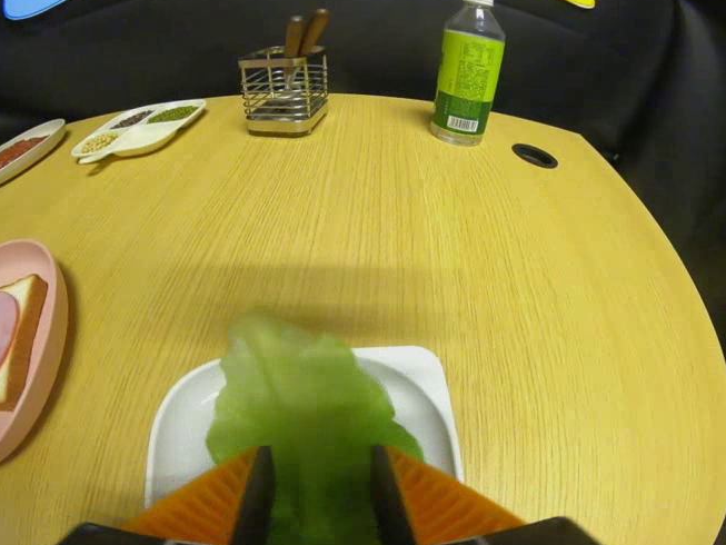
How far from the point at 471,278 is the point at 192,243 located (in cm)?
19.6

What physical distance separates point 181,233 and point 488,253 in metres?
0.227

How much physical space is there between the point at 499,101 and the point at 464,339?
0.586 metres

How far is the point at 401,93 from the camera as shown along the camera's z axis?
1.802 feet

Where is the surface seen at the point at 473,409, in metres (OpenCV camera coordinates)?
(0.057, 0.077, 0.165)

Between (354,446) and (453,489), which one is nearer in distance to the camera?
(453,489)

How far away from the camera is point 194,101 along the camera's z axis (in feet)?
1.427

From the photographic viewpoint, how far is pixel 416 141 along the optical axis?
0.379 m

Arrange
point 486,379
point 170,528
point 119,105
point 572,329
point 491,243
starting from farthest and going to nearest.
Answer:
point 119,105 > point 491,243 > point 572,329 > point 486,379 > point 170,528

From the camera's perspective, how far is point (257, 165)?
12.88 inches

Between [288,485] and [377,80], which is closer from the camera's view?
[288,485]

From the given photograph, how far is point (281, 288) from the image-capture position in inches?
8.51

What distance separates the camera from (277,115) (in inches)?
13.83

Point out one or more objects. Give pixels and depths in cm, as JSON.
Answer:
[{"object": "desk", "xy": [383, 227], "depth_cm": 26.3}]

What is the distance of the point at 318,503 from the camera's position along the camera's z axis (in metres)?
0.120

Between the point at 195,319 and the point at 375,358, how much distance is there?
10.8 centimetres

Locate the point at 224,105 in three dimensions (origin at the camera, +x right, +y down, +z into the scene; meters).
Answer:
(-0.200, -0.299, 0.472)

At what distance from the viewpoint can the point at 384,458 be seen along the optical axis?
0.123 meters
